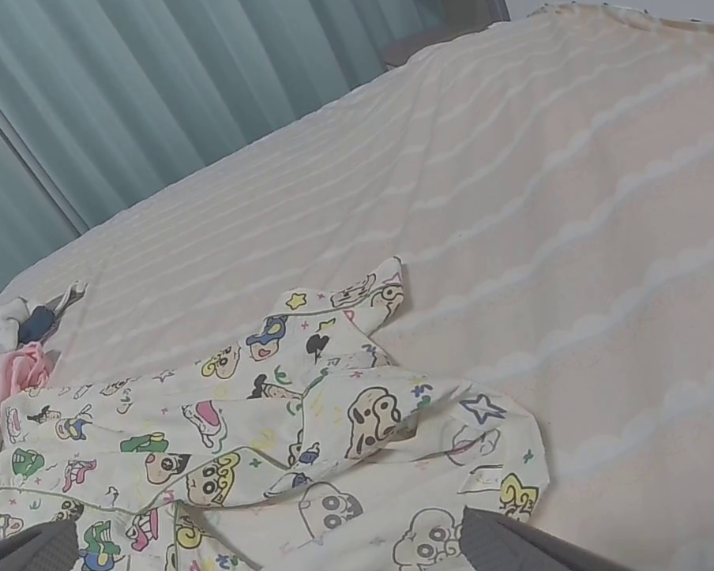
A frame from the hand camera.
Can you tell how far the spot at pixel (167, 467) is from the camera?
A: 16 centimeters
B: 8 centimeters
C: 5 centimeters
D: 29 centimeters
D
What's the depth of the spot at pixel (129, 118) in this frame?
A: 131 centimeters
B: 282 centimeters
A
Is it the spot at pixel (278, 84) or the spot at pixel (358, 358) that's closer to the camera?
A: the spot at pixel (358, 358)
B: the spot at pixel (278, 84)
A
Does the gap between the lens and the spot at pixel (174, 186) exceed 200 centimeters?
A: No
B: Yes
A
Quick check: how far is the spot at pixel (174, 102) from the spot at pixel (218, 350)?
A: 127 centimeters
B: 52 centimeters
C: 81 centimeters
A
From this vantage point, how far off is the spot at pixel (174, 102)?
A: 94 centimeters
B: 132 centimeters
B
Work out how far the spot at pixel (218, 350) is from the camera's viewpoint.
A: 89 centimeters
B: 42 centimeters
B
